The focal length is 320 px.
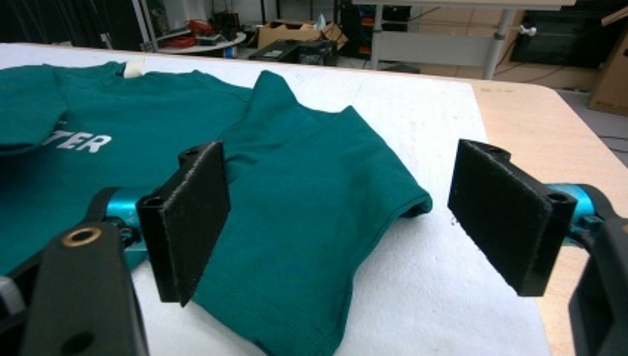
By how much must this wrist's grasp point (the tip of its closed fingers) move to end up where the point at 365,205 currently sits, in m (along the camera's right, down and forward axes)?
(0.020, 0.009, 0.065)

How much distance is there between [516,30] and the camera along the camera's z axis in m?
2.079

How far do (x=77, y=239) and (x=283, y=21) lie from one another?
308.6cm

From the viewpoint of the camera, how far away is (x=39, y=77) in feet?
1.199

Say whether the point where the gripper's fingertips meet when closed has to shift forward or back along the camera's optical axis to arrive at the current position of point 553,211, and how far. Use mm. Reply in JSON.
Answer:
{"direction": "back", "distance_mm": 41}

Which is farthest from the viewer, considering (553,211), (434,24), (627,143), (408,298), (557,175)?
(434,24)

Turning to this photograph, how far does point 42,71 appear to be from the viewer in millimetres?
380

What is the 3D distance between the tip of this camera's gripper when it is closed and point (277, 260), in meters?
0.069

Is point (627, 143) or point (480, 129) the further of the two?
point (627, 143)

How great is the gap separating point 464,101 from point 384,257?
24.8cm

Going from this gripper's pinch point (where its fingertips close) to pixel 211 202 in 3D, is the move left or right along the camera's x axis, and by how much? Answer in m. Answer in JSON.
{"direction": "left", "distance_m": 0.039}

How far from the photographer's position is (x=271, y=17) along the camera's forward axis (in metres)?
3.182

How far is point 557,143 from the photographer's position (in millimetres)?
321

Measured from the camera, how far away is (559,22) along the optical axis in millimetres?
1975

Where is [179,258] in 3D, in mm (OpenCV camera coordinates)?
(-32, 19, 76)

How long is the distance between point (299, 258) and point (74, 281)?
4.66 inches

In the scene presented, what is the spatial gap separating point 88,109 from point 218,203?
294 millimetres

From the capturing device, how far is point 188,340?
133 mm

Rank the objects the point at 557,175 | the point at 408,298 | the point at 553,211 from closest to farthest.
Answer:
the point at 553,211
the point at 408,298
the point at 557,175

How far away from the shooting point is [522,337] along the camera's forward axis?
13.6 centimetres

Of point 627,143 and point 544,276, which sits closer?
point 544,276

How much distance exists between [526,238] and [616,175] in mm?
294

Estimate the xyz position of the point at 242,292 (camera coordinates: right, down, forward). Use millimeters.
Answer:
(-33, 53, 149)

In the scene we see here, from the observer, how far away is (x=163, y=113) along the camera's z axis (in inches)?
12.23

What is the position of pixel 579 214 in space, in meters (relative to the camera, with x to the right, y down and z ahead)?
(0.065, 0.009, 0.078)

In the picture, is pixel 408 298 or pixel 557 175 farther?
pixel 557 175

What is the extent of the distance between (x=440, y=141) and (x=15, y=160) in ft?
1.077
